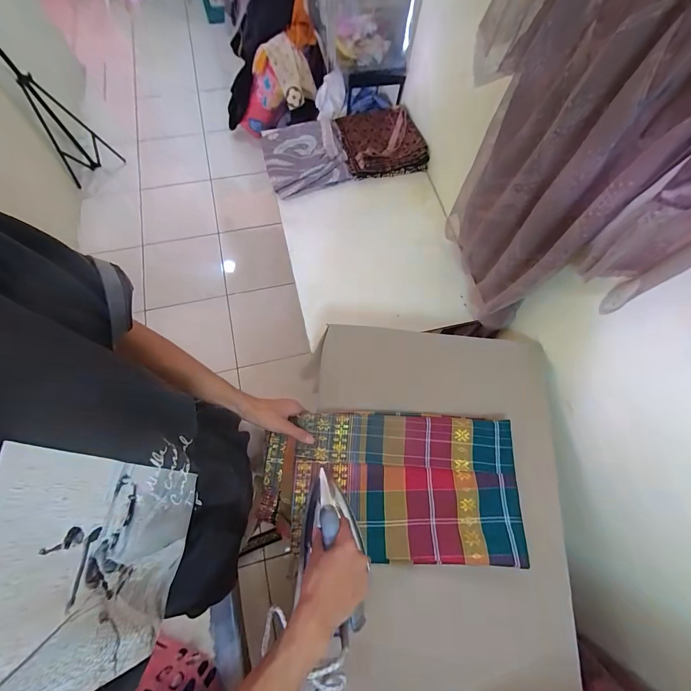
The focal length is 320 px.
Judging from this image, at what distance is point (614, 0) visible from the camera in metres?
0.400

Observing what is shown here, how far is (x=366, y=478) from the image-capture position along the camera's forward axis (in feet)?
1.925

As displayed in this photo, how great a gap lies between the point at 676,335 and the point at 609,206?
0.209m

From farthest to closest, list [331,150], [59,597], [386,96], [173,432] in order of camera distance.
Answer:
[386,96]
[331,150]
[173,432]
[59,597]

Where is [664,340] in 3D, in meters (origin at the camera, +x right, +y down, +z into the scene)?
(0.475, -0.007, 0.475)

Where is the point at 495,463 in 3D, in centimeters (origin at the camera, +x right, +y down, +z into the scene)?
(28.3, 22.2, 60.4)

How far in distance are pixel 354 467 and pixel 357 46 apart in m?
1.221

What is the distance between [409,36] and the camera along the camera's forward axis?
1.036 m

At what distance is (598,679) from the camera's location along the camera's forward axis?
63.5 centimetres

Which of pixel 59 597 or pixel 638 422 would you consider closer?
pixel 59 597

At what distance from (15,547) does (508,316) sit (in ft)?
2.819

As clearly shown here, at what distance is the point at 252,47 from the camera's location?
1702mm

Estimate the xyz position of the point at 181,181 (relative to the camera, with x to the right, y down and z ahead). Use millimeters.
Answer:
(-1030, -1030, 2002)

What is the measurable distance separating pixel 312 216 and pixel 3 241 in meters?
0.837

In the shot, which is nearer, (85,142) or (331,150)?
(331,150)

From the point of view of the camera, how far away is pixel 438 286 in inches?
35.90

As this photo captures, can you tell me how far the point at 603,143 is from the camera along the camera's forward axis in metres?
0.439

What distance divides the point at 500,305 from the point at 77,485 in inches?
30.08

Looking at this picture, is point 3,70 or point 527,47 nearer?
point 527,47

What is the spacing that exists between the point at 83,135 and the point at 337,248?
180.4cm

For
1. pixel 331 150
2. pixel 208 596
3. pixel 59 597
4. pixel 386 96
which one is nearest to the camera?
pixel 59 597

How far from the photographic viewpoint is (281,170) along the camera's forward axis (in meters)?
1.005

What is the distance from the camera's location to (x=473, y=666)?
1.630 ft
